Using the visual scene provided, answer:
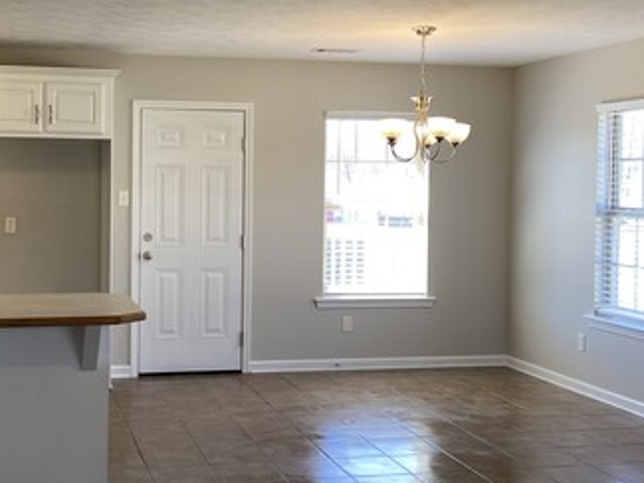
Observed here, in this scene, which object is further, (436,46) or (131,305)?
(436,46)

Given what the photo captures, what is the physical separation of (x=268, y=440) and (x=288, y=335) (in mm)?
1933

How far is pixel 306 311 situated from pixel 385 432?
1818 millimetres

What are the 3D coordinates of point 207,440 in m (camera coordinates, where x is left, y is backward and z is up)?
(0.62, -5.17, -1.06)

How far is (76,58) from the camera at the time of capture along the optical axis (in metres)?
6.46

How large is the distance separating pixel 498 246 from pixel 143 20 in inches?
138

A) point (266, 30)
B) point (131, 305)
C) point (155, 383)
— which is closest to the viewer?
point (131, 305)

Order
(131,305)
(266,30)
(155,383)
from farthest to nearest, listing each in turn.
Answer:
1. (155,383)
2. (266,30)
3. (131,305)

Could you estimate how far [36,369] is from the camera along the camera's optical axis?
3.96 metres

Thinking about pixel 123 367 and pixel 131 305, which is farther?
pixel 123 367

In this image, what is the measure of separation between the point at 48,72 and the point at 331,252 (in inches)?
96.9

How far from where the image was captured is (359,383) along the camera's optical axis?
6.79m

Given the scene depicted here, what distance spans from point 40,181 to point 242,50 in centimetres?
165

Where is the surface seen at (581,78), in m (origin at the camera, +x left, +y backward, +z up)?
(-1.71, -6.64, 1.09)

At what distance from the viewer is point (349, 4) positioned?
4.80 meters

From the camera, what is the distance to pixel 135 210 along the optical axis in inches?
262

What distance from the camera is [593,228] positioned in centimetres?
652

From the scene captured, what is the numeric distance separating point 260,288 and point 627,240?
8.11 ft

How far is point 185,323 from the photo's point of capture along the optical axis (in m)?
6.86

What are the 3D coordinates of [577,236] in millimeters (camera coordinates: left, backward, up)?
(-1695, -6703, 36)

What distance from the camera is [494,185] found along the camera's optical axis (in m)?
7.52

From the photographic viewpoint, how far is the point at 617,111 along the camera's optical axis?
20.8 ft
